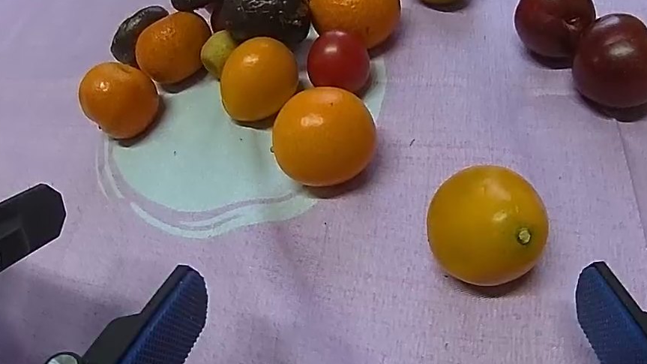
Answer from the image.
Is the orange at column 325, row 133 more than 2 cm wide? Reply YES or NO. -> YES.
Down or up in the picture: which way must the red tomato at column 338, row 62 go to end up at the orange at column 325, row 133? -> Down.
